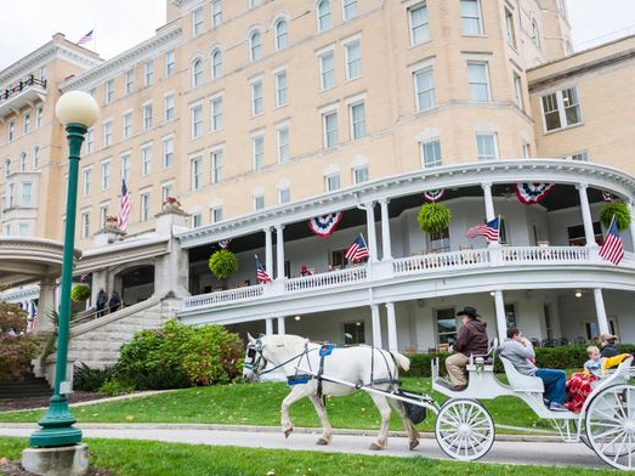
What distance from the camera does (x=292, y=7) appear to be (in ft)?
122

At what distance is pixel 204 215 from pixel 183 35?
505 inches

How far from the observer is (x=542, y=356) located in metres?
20.2

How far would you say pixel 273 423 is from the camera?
47.2ft

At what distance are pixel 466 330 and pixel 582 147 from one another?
2462 centimetres

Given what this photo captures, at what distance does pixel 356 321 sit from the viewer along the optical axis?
29.6 m

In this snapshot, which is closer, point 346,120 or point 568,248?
point 568,248

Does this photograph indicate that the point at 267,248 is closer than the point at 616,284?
No

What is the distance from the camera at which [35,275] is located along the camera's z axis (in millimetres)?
28792

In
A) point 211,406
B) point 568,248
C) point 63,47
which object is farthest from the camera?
point 63,47

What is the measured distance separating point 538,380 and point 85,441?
671cm

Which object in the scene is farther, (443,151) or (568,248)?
(443,151)

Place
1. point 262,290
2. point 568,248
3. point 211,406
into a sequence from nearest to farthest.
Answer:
point 211,406 → point 568,248 → point 262,290

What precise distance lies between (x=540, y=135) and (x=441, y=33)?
7781 mm

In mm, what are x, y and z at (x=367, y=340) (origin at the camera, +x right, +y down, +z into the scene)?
(2236, 4563, 29041)

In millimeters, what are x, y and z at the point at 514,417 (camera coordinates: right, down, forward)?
(4206, 3822, 13803)

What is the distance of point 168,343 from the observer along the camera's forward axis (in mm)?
23882

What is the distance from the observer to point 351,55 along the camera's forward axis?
112 ft

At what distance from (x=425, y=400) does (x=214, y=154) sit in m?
31.7

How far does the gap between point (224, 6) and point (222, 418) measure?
105 feet

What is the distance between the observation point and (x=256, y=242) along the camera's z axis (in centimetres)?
3343

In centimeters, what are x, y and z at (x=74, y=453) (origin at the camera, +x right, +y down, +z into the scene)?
(-269, 239, 746)

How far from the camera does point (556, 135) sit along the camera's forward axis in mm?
32209
